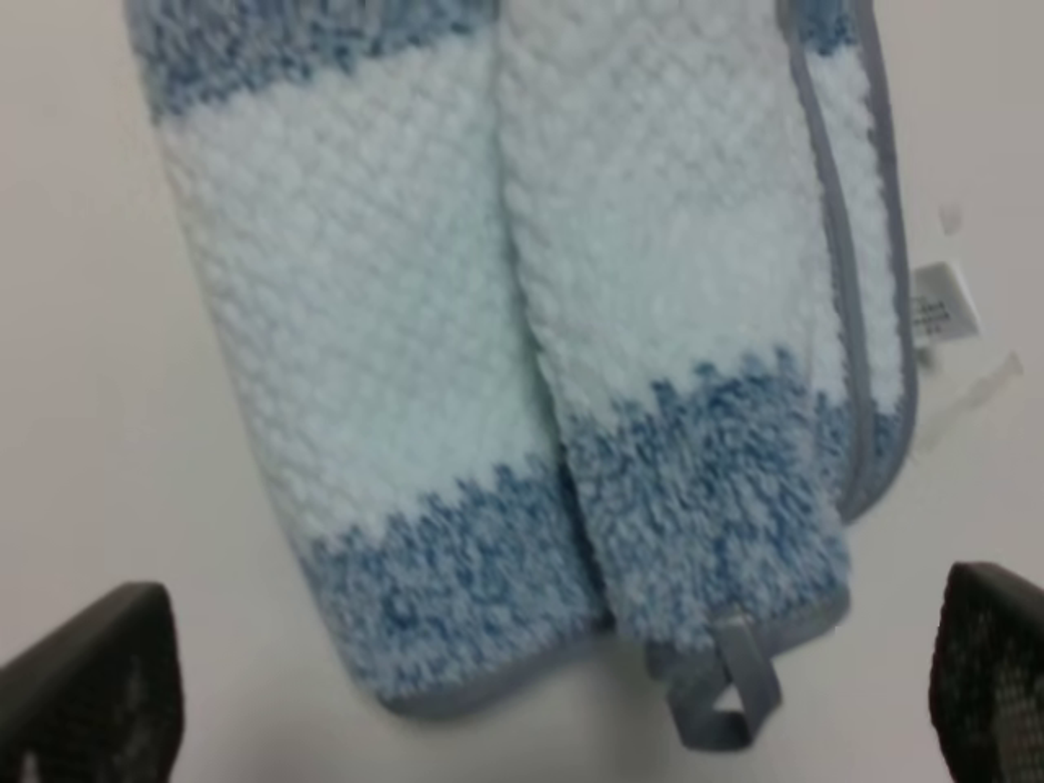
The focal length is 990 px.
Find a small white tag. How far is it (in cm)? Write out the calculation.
Pixel: (943, 314)
Edge pixels: (932, 264), (949, 339)
Size in pixels = √((949 - 932)² + (339 - 264)²) = 77 px
True size ≈ 2.0 cm
Distance = focal length · true size / size in pixels = 990 · 2.0 / 77 = 25.7 cm
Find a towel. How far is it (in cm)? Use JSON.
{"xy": [328, 131], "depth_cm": 19.6}
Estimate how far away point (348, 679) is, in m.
0.252
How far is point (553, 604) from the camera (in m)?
0.213
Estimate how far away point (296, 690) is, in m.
0.248
